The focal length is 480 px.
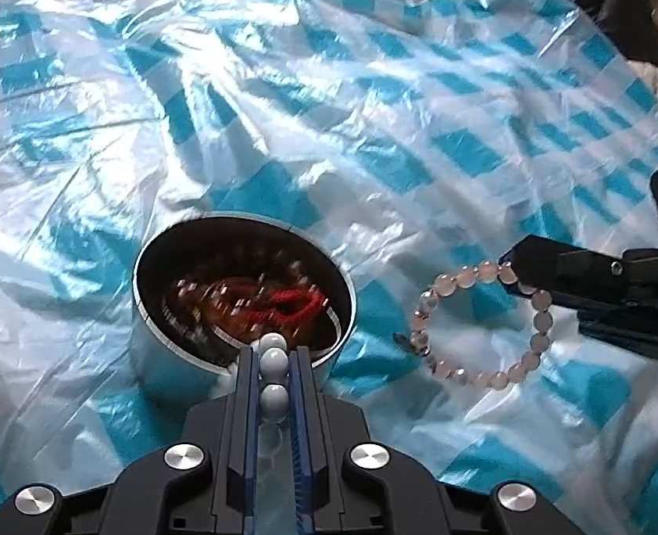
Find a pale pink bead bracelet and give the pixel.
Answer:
(473, 370)

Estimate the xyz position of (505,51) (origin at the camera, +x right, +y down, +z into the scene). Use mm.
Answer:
(305, -352, 712)

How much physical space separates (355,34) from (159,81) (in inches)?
11.48

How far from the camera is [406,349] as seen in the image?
0.253 m

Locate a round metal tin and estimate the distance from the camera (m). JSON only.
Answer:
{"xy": [161, 358], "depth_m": 0.176}

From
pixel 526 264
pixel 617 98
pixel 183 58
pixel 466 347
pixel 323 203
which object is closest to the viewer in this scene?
pixel 526 264

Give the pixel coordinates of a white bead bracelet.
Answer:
(274, 397)

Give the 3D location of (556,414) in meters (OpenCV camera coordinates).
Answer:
(0.125, 0.080, 0.234)

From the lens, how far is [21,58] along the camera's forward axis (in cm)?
33.9

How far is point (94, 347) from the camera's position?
0.662 feet

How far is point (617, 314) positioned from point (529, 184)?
23.2cm

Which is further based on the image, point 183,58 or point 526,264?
point 183,58

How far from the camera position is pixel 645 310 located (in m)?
0.188

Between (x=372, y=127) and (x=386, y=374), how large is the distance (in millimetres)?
220

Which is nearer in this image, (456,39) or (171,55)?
(171,55)

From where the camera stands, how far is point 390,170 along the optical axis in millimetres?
349

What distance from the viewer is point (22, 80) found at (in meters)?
0.319

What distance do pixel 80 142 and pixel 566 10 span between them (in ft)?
2.744

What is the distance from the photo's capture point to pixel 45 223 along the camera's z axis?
0.233 meters

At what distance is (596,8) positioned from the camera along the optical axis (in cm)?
73.1
